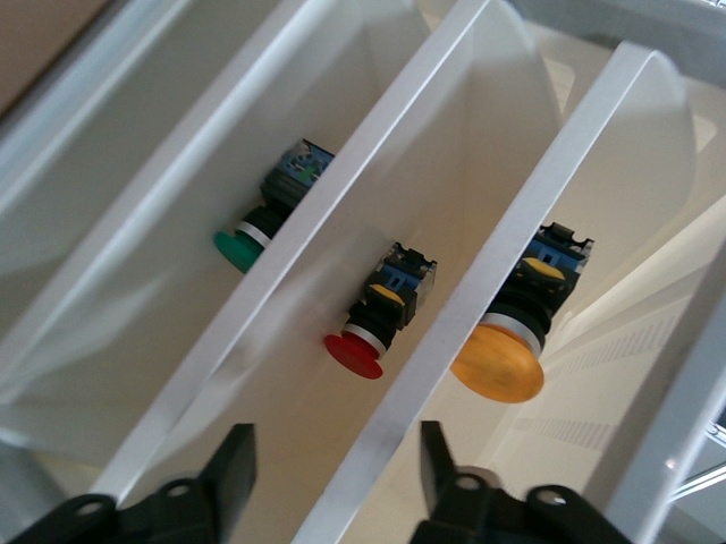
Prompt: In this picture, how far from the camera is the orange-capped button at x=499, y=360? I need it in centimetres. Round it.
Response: It's about 15 cm away.

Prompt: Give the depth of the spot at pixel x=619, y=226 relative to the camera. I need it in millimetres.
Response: Roughly 250 mm from the viewpoint.

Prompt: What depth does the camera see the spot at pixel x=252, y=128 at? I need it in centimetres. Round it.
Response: About 20 cm.

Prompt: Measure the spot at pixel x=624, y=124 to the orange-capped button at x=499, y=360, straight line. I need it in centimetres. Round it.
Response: Estimated: 12 cm.

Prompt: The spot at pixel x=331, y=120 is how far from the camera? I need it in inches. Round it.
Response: Roughly 10 in.

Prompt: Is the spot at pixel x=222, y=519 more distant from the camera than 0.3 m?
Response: No.

